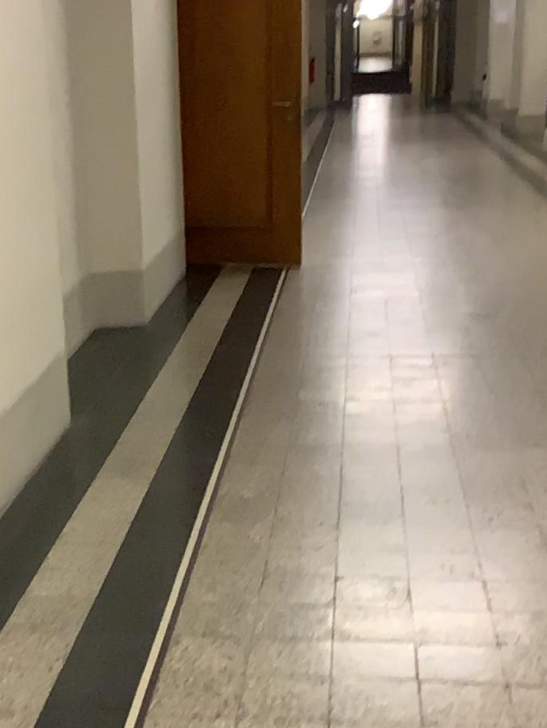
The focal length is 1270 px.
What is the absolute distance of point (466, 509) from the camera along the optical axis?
394 centimetres

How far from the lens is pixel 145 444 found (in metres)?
4.49

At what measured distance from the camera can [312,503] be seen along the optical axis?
156 inches

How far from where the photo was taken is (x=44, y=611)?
324 centimetres

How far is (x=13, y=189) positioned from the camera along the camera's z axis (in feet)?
13.9

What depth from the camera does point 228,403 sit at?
4896mm

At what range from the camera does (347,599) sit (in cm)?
332

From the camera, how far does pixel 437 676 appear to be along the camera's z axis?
2.92 meters

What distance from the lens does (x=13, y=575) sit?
3.49 metres
